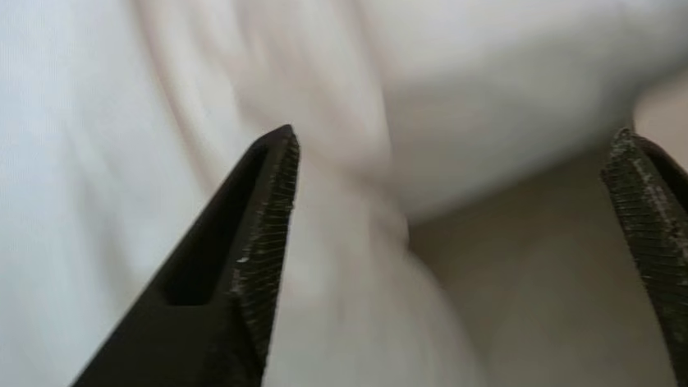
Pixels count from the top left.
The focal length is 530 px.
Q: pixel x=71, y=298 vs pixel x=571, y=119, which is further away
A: Pixel x=571, y=119 is more distant.
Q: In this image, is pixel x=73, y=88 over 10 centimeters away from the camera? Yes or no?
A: Yes
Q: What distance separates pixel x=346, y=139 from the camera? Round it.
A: Its depth is about 21 centimeters.
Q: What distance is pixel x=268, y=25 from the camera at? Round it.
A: The depth is 21 centimeters.
